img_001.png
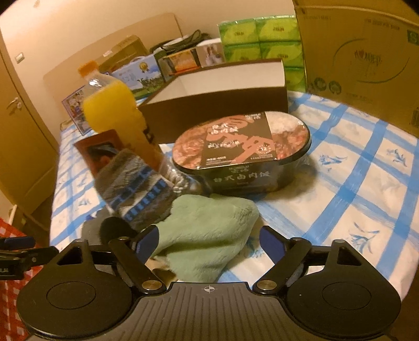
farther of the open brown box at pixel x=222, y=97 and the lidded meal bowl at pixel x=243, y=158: open brown box
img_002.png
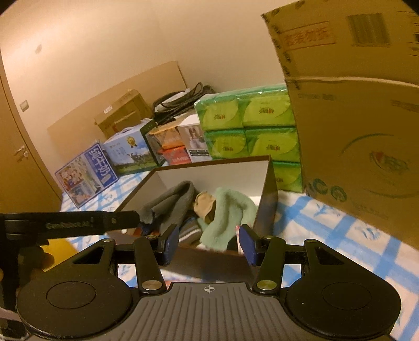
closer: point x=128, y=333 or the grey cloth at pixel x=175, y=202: point x=128, y=333
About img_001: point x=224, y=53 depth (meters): 0.582
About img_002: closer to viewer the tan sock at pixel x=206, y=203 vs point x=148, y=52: tan sock at pixel x=206, y=203
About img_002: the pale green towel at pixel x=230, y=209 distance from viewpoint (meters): 0.411
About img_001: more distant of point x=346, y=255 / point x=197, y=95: point x=197, y=95
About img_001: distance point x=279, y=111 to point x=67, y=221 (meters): 0.538
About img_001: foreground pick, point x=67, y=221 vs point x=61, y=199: point x=67, y=221
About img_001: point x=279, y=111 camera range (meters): 0.330
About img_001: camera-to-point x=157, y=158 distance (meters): 0.340
